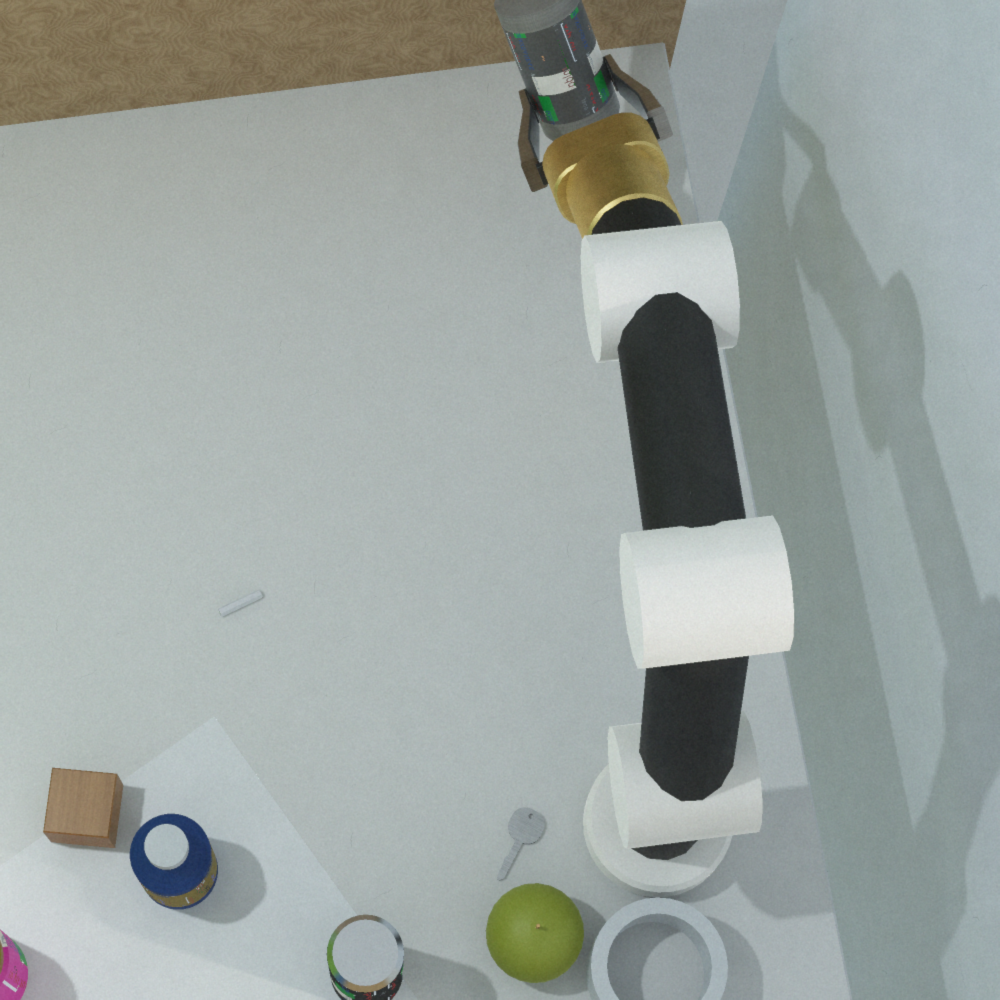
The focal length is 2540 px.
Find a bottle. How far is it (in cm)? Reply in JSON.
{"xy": [174, 861], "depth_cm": 176.6}
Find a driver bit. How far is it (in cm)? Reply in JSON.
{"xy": [240, 603], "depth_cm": 193.8}
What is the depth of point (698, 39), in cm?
299.1
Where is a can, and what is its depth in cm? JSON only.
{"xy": [365, 959], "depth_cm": 173.8}
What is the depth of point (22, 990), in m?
1.84
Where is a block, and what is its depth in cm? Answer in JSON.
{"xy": [83, 807], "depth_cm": 184.6}
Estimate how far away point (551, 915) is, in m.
1.82
